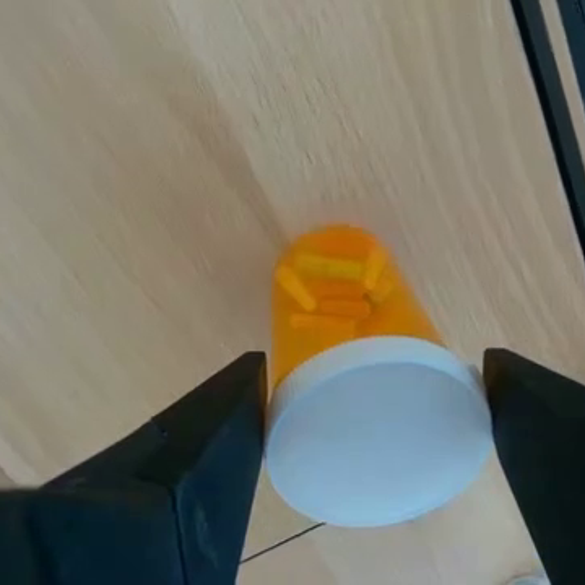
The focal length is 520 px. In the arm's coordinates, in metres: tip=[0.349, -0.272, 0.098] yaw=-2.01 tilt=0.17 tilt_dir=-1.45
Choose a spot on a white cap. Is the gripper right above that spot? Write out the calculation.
White cap: pixel (379, 441)
Where the gripper would land: (369, 378)
Offset right in the picture ≈ -0.002 m
Offset up in the picture ≈ -0.005 m
Picture right, in the arm's axes = (cos(yaw), sin(yaw)) = (cos(-2.01), sin(-2.01)) = (-0.425, -0.905)
Picture up, in the arm's axes = (-sin(yaw), cos(yaw)) = (0.905, -0.425)
Move = offset right * picture right + offset up * picture up = -0.002 * (-0.425, -0.905) + (-0.005) * (0.905, -0.425) = (-0.004, 0.004) m
New position = tip + move = (0.349, -0.272) + (-0.004, 0.004) = (0.345, -0.268) m
Distance to move = sqrt((-0.004)^2 + 0.004^2) = 0.006 m
Lined up (within 0.02 m)? 0.006 < 0.02, so yes
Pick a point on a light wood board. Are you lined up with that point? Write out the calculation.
Light wood board: pixel (75, 155)
Where the gripper would land: (369, 378)
Offset right in the picture ≈ -0.070 m
Offset up in the picture ≈ 0.045 m
Picture right, in the arm's axes = (cos(yaw), sin(yaw)) = (cos(-2.01), sin(-2.01)) = (-0.425, -0.905)
Picture up, in the arm's axes = (-sin(yaw), cos(yaw)) = (0.905, -0.425)
Move = offset right * picture right + offset up * picture up = -0.070 * (-0.425, -0.905) + 0.045 * (0.905, -0.425) = (0.070, 0.044) m
New position = tip + move = (0.349, -0.272) + (0.070, 0.044) = (0.419, -0.228) m
Distance to move = sqrt(0.070^2 + 0.044^2) = 0.083 m
Lined up (within 0.02 m)? 0.083 >= 0.02, so no
